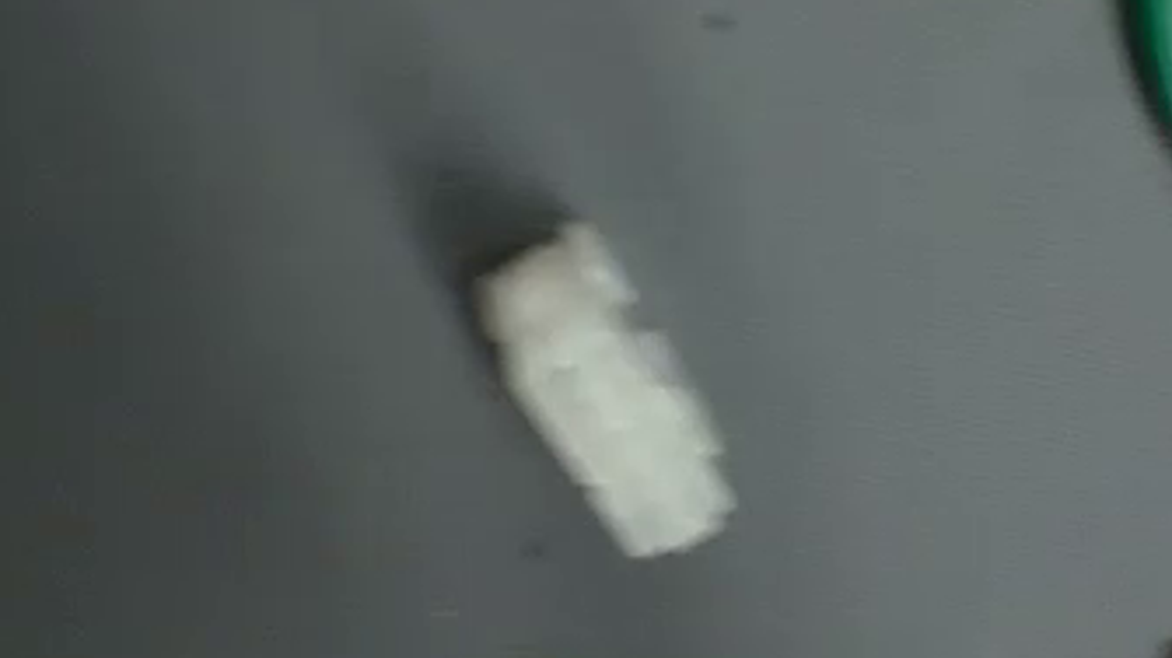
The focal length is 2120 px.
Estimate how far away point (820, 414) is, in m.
0.221
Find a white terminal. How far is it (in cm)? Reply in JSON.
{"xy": [592, 376], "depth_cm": 19.6}
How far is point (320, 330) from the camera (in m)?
0.207
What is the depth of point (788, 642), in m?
0.229
